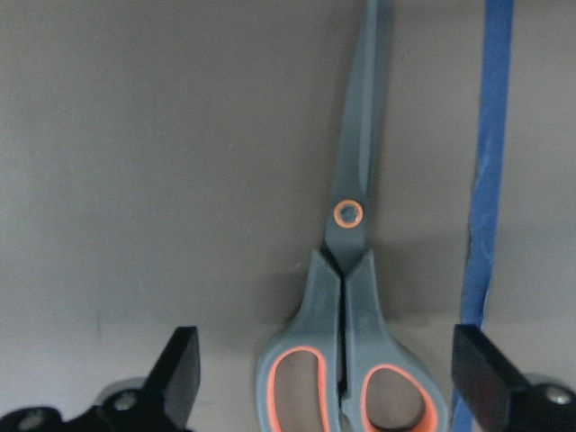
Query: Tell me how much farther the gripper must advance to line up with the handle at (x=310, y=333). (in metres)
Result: 0.007 metres
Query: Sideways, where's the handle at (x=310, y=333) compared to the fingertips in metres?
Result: 0.004 metres to the left
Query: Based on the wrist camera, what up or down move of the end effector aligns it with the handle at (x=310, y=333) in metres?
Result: 0.010 metres up
